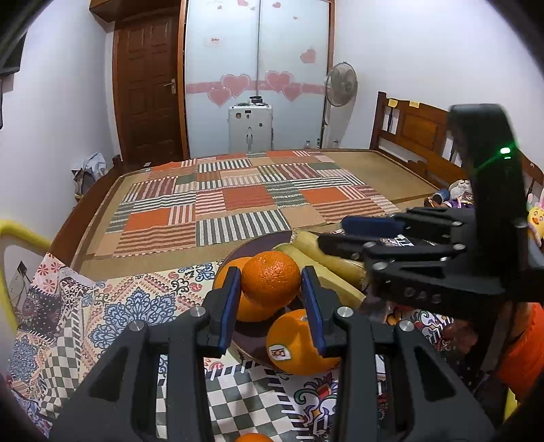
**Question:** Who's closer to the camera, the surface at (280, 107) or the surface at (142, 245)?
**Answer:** The surface at (142, 245)

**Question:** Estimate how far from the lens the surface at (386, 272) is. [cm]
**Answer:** 9 centimetres

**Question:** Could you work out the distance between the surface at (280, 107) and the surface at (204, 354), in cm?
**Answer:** 217 centimetres

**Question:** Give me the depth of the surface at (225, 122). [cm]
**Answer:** 182 centimetres

